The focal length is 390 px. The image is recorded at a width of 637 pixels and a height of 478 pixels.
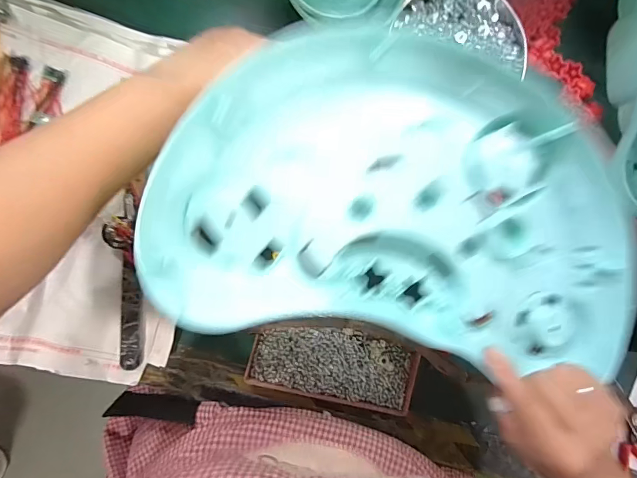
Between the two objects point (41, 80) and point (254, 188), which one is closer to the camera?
point (254, 188)

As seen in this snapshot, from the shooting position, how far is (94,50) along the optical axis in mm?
363

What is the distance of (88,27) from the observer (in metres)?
0.364

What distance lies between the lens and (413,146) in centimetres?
28.5

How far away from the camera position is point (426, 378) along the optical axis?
387mm

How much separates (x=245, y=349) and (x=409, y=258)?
0.189 metres

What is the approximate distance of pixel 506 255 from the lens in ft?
0.917

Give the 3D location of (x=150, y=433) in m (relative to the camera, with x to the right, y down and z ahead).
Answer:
(-0.161, 0.190, 0.397)

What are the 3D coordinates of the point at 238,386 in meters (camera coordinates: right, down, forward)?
(-0.074, 0.140, 0.379)

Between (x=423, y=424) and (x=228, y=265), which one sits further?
(x=423, y=424)

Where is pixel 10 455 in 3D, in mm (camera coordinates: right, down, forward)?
(-731, 522, 1021)

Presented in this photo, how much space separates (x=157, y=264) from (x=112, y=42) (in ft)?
0.804

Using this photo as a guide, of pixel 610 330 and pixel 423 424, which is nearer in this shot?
pixel 610 330

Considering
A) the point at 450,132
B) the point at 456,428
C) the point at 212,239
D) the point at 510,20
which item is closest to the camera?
the point at 212,239

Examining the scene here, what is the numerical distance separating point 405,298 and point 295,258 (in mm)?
91

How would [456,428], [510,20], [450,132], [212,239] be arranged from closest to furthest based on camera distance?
[212,239] → [450,132] → [510,20] → [456,428]

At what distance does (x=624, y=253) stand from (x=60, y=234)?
377 mm

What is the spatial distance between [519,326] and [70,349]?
38.0cm

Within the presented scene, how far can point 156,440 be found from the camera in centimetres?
39.1

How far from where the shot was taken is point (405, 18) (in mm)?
349

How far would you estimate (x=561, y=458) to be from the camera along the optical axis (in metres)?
0.227

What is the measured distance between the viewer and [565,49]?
0.662 meters

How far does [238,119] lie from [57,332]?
25.7 cm
